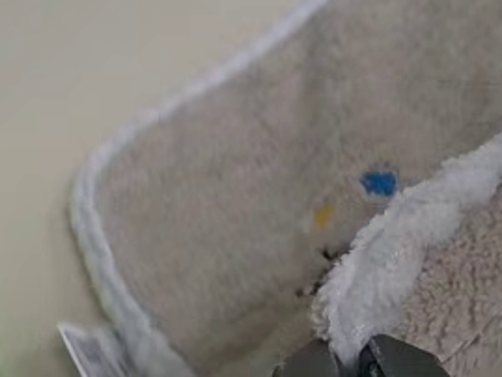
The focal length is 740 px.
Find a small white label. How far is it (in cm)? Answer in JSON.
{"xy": [99, 355], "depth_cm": 20.1}
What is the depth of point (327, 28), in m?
0.248
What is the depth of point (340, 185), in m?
0.213
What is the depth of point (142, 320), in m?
0.206
